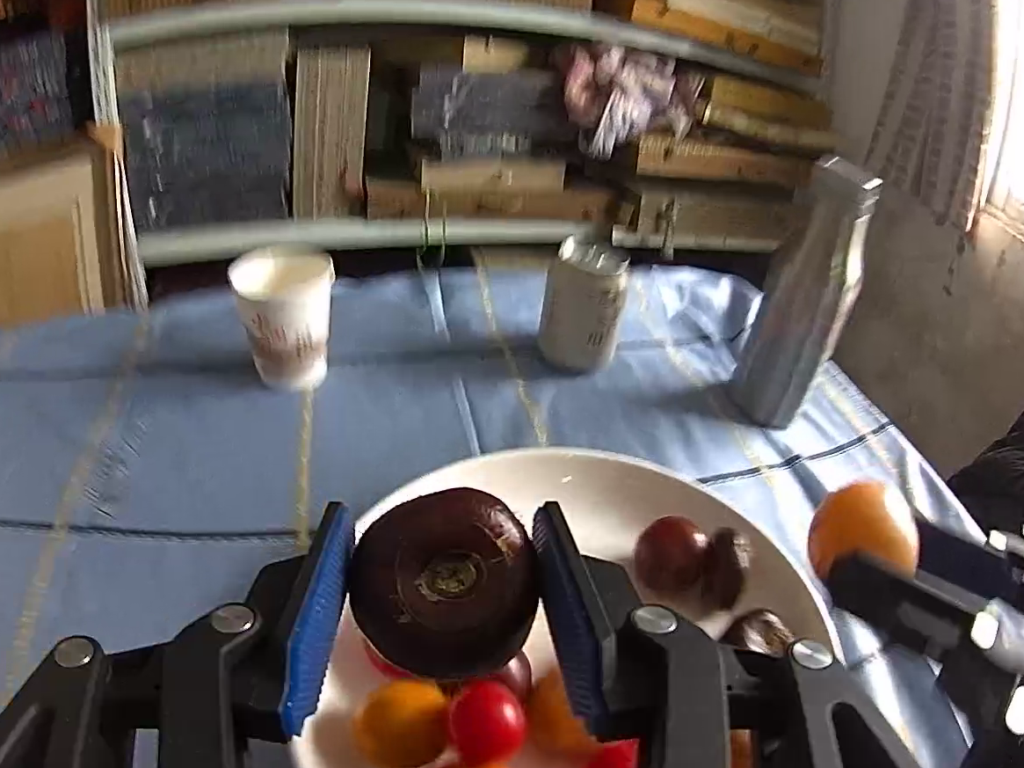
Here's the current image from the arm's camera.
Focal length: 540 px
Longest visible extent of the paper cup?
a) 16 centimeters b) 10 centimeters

b

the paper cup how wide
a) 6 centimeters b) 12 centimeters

a

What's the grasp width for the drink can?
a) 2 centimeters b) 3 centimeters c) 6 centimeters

c

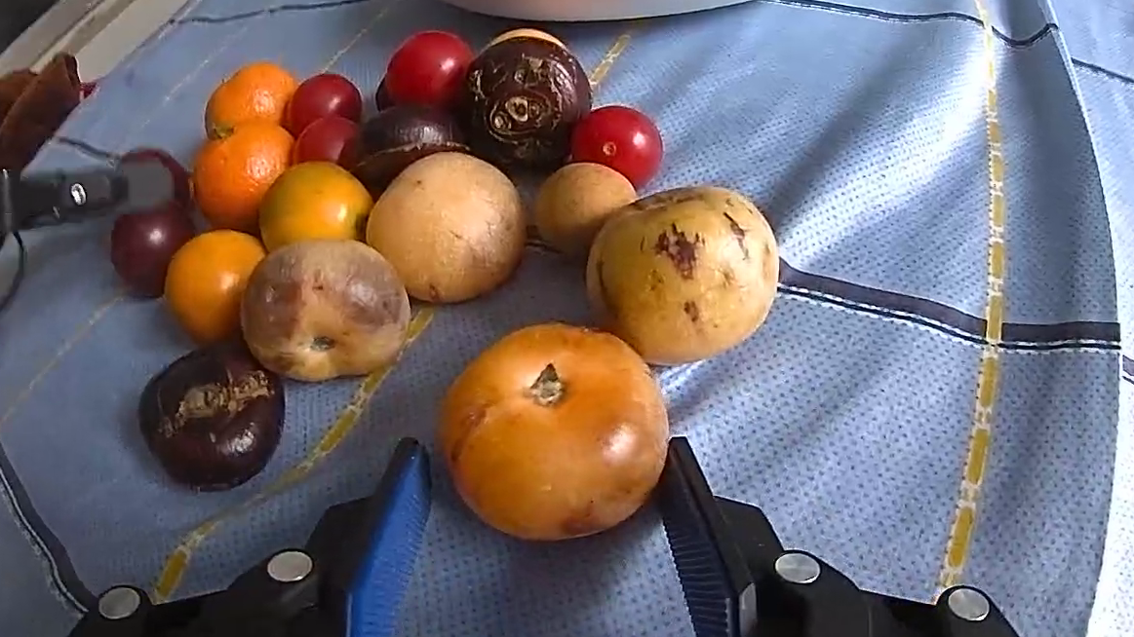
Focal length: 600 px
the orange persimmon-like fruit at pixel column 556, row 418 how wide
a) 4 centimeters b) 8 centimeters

a

